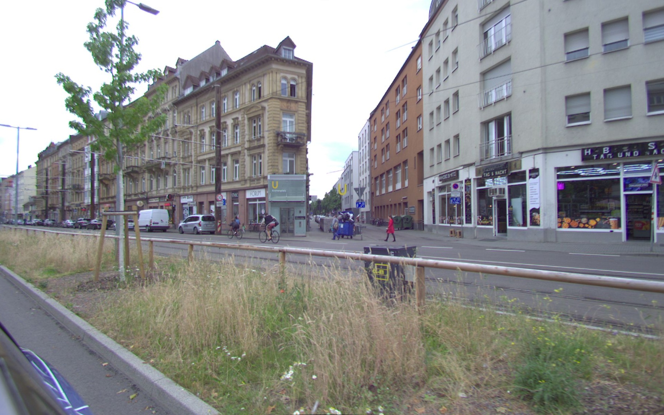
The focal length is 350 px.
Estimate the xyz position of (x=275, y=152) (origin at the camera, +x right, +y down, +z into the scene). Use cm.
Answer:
(-467, -475, 3114)

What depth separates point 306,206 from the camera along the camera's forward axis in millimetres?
25582

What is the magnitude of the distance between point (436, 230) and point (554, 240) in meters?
11.3

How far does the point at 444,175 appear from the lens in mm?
25354

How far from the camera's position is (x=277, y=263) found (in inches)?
429

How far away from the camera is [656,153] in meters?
14.3

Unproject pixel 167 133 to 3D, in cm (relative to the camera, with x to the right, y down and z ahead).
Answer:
(-2102, -931, 4552)

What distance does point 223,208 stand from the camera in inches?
1253

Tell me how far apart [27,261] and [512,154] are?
68.0 feet

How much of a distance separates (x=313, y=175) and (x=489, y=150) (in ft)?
55.1

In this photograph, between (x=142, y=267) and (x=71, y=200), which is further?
(x=71, y=200)

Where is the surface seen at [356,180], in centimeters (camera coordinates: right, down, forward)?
(668, -582, 7906)

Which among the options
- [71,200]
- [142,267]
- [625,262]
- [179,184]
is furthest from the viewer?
[71,200]

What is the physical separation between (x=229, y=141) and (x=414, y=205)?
2000cm

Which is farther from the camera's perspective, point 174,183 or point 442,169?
point 174,183

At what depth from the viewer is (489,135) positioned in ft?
73.0

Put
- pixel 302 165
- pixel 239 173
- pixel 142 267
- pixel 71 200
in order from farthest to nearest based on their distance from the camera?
pixel 71 200
pixel 239 173
pixel 302 165
pixel 142 267

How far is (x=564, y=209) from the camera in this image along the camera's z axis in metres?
16.6

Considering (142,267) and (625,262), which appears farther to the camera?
(625,262)

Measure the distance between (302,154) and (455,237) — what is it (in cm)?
1552

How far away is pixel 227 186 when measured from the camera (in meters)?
36.0

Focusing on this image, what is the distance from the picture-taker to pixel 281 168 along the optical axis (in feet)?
103

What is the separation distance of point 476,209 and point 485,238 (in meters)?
1.95
